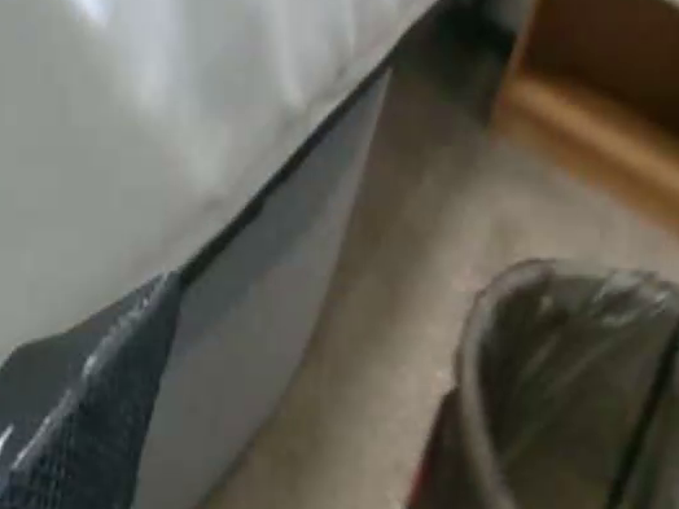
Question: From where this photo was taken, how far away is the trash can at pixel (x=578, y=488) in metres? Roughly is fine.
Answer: 0.49

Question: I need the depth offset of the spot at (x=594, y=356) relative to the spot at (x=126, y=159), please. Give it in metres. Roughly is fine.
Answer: 0.24

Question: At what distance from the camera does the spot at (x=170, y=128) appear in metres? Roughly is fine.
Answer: 0.19

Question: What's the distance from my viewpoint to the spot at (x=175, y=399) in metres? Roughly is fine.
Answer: 0.41

